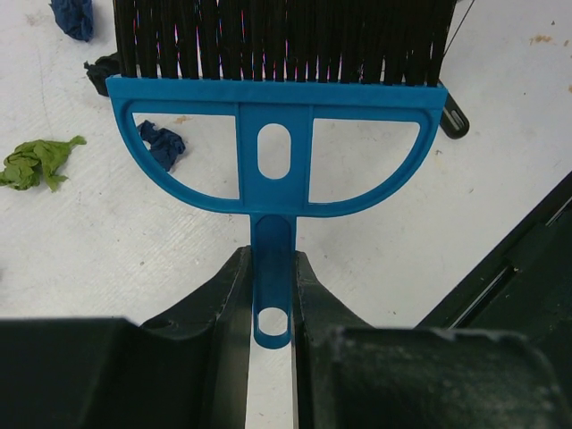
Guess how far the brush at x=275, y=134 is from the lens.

The brush at x=275, y=134 sits about 32.4 centimetres away.

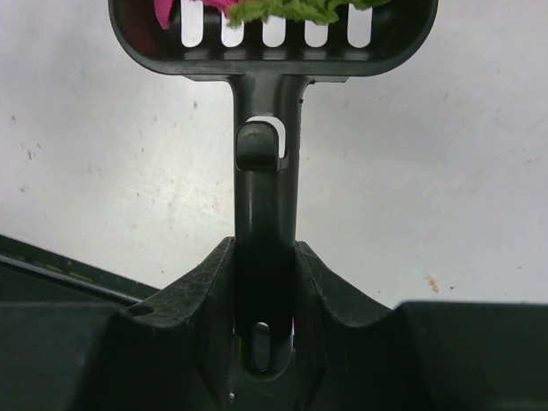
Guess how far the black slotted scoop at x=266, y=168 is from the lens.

The black slotted scoop at x=266, y=168 sits about 11.6 centimetres away.

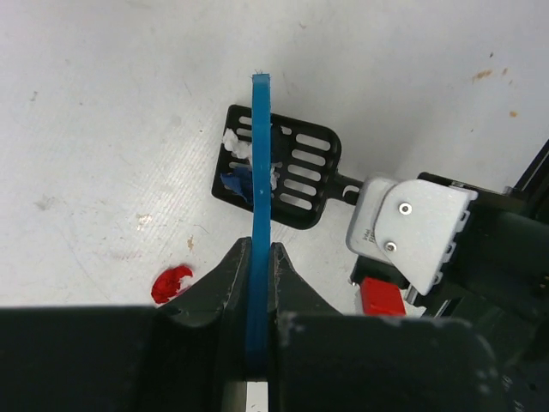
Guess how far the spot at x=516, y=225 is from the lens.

The spot at x=516, y=225 sits about 18.9 centimetres away.

